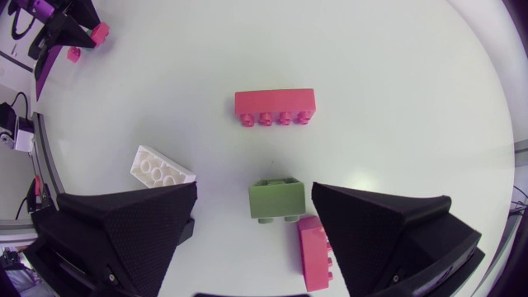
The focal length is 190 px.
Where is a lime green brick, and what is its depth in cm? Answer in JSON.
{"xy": [275, 194], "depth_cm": 10.2}
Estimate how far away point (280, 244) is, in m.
0.153
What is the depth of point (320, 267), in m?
0.118
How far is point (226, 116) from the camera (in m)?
0.178
